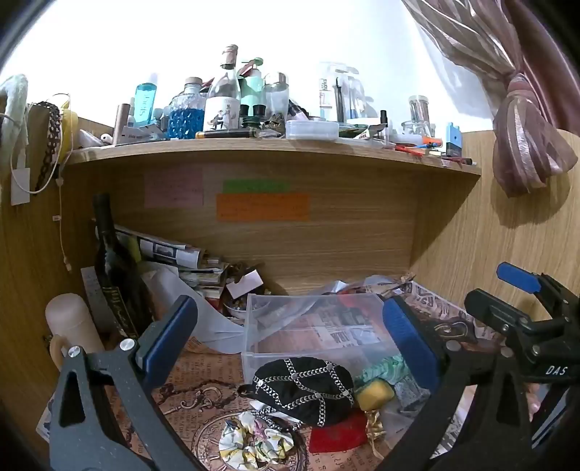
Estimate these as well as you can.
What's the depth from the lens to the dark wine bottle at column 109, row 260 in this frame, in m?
That's 0.238 m.
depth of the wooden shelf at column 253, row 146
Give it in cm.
It's 25.1 cm away.
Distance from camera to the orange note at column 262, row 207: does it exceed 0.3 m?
yes
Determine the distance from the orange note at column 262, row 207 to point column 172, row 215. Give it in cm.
Best guess: 21.0 cm.
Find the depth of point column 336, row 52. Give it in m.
Maybe 0.437 m.
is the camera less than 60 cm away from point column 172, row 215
yes
